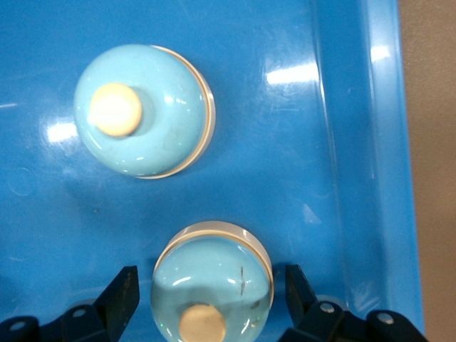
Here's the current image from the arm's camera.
Input: How far the fingers are from the blue bell located at (211, 285)?
[A] 94 millimetres
[B] 48 millimetres
[C] 67 millimetres
[D] 34 millimetres
Output: [B] 48 millimetres
